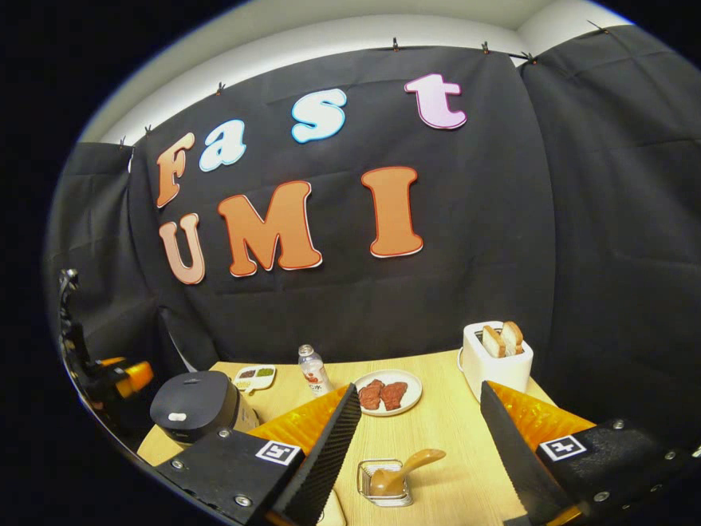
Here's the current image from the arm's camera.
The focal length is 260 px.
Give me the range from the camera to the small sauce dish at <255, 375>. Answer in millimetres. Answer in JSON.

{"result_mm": 808}

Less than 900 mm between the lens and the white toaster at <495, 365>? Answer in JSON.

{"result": true}

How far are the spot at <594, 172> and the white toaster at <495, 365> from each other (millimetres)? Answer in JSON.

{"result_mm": 674}

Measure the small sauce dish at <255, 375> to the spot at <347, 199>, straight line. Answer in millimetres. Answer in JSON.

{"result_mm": 755}

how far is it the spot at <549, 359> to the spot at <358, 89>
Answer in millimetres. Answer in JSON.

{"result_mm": 1314}

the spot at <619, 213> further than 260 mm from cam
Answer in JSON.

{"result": true}

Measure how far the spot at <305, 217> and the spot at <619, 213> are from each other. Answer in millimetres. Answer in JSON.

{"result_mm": 926}

